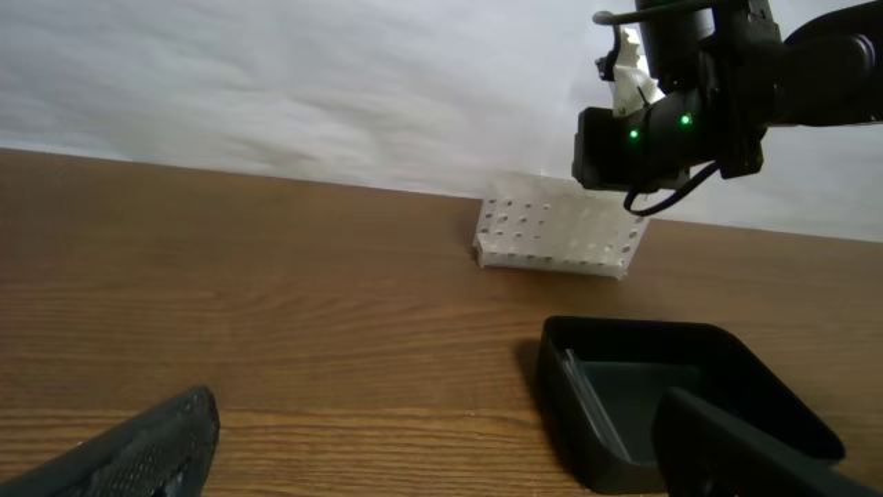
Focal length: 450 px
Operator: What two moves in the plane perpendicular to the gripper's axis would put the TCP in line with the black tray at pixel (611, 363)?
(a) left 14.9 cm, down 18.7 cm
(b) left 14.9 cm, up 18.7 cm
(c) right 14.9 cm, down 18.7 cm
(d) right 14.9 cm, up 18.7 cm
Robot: c
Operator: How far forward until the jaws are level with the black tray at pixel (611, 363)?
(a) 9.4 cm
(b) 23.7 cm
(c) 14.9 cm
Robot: b
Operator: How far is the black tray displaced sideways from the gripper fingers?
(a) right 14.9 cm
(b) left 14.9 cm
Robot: a
